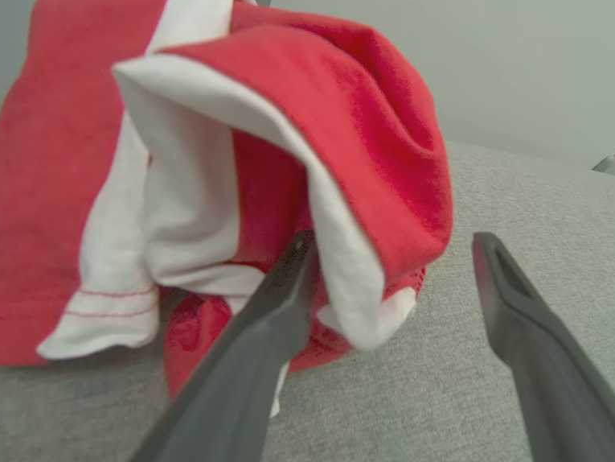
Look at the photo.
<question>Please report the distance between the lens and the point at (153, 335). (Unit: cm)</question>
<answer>About 11.2 cm.</answer>
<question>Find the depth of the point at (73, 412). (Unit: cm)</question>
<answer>About 12.5 cm.</answer>
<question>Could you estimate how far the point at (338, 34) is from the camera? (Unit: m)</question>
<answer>About 0.097 m.</answer>
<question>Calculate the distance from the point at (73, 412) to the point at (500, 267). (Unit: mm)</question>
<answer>About 123 mm.</answer>
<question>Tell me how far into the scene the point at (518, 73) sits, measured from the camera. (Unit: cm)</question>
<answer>About 59.4 cm.</answer>
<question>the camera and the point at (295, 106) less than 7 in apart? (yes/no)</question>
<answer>Yes.</answer>
